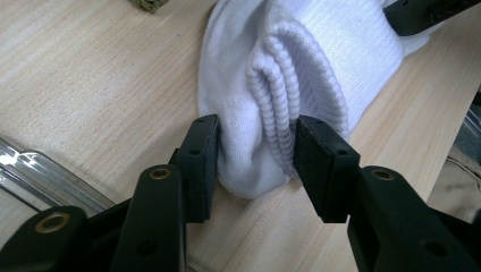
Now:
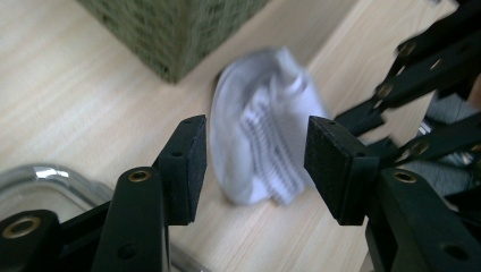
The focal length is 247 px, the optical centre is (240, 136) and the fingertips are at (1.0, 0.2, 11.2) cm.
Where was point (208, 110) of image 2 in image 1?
[197, 54]
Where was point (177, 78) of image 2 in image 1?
[155, 4]
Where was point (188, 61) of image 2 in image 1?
out of view
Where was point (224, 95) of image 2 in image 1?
[218, 35]
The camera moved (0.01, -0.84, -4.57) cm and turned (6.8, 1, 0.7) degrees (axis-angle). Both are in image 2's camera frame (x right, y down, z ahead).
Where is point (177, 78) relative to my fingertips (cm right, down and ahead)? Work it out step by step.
In image 1: (155, 4)
Lens distortion: small
Without the rotation = (155, 4) rotated by (-6.8, -1, -0.7) degrees = (153, 40)
Shift in y = 40 - 78 = -38 px
Pixels from centre = 40 - 136 = -96 px
Depth = (focal length * move down - pixels from centre * move ahead) / shift = (247 * (-0.84) - (-96) * (-4.57)) / (-38) = (-207.48 - 438.72) / (-38) = -646.2 / (-38) = 17.0 cm
Right of the camera = (x - centre x) * depth / focal length = (177 - 240) * 17.0 / 247 = -4.3 cm
Down from the camera = (y - centre y) * depth / focal length = (78 - 136) * 17.0 / 247 = -4.0 cm
Offset = (right, down, depth) - fingertips = (-4.3, -4.0, 17.0) - (1.0, 0.2, 11.2) = (-5.3, -4.2, 5.8) cm
Between the fingers? no
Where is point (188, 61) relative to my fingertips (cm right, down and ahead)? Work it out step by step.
In image 1: out of view, so can't triangulate
Depth ~ 15.4 cm
Right of the camera = (x - centre x) * depth / focal length = (188 - 240) * 15.4 / 247 = -3.2 cm
Down from the camera = (y - centre y) * depth / focal length = (61 - 136) * 15.4 / 247 = -4.7 cm
Offset = (right, down, depth) - fingertips = (-3.2, -4.7, 15.4) - (1.0, 0.2, 11.2) = (-4.2, -4.9, 4.2) cm
Between the fingers? no
